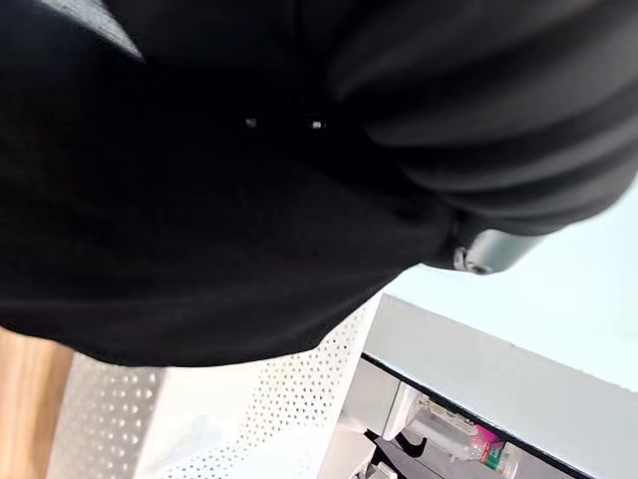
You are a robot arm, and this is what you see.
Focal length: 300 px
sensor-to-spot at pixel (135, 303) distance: 67 millimeters
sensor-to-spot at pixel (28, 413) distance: 199 millimeters
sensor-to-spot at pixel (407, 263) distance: 86 millimeters
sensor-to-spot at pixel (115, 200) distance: 63 millimeters
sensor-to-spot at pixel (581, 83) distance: 41 millimeters
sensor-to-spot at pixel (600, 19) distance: 35 millimeters
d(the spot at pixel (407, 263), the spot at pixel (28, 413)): 270 millimeters
